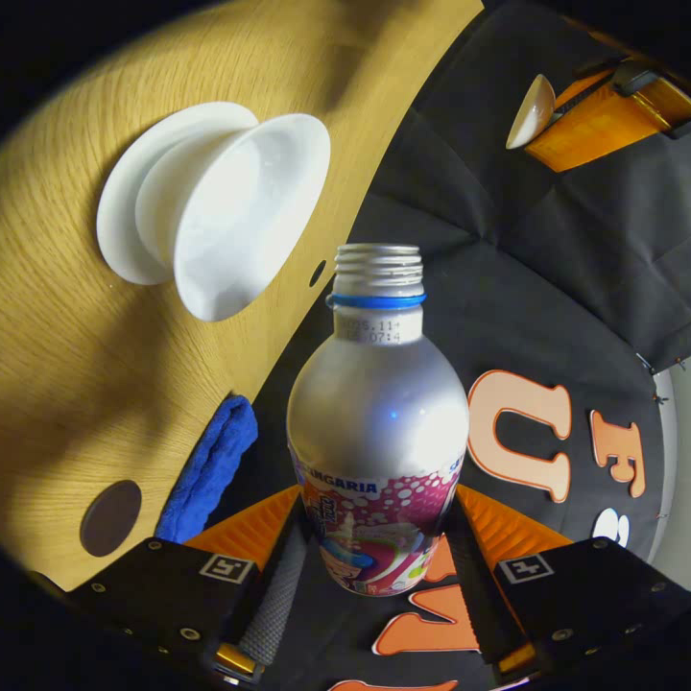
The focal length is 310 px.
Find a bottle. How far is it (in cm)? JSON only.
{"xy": [378, 418], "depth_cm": 8.1}
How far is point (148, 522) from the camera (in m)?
0.203
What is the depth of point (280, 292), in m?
0.378
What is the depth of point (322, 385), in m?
0.089
